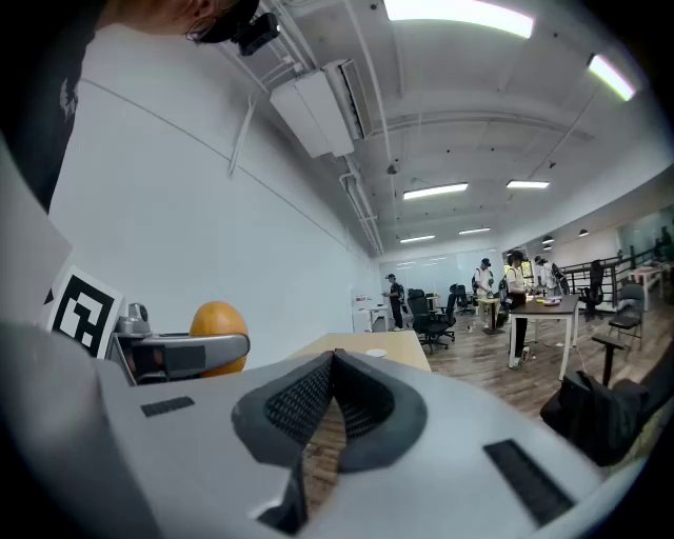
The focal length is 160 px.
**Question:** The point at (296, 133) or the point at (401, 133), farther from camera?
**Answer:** the point at (401, 133)

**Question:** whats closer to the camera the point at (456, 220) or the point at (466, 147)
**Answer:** the point at (466, 147)

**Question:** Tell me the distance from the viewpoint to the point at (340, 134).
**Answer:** about 1.27 m

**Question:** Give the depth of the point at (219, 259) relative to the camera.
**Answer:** about 0.69 m

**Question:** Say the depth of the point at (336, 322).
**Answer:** about 2.05 m

